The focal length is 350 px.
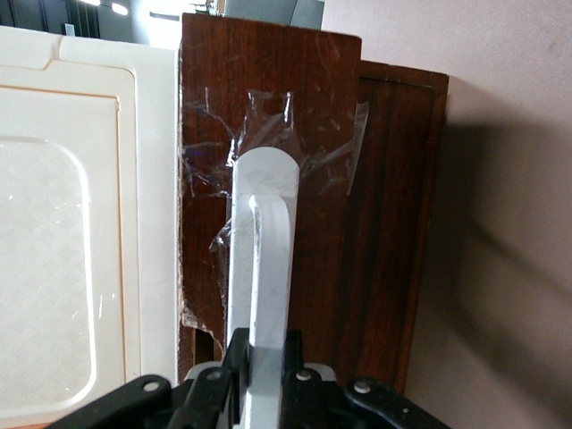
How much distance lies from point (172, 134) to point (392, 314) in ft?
0.786

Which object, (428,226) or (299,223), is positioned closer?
(299,223)

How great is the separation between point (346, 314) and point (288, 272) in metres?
0.182

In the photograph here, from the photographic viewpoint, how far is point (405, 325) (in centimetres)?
31.9

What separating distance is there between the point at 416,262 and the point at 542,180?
0.127 metres

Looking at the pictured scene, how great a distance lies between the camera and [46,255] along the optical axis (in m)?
0.248

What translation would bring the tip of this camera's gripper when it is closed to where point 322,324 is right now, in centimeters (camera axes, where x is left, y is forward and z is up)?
(-3.0, 2.0, -0.3)

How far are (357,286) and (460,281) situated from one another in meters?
0.081

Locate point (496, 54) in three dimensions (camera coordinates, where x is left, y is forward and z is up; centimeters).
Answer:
(-14.1, 23.5, 11.2)

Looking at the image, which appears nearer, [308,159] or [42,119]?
[308,159]

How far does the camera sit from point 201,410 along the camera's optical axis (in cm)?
9.1

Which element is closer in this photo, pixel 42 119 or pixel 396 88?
pixel 42 119

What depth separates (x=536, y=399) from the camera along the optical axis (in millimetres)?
207

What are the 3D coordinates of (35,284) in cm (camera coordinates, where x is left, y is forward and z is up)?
(18.4, 25.0, -4.7)

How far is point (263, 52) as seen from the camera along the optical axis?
0.149m

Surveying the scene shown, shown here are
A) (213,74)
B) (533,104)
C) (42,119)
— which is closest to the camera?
(213,74)

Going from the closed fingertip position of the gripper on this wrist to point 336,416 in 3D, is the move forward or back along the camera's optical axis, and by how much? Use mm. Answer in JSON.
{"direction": "back", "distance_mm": 60}

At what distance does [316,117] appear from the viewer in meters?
0.159

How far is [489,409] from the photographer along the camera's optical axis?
0.790ft

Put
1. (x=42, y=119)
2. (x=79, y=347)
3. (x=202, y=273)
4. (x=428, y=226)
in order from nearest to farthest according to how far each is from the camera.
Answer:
(x=202, y=273) → (x=42, y=119) → (x=79, y=347) → (x=428, y=226)

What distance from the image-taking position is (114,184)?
24.8 cm

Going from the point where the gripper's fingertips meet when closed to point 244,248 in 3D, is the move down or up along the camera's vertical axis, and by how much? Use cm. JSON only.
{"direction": "up", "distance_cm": 4.0}

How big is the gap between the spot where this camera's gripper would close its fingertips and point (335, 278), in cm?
4.5

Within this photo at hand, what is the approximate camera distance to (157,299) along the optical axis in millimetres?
270

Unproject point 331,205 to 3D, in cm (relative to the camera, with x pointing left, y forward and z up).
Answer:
(-2.1, 16.9, 0.7)

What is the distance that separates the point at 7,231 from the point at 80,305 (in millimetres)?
71

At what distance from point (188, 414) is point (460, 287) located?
9.44 inches
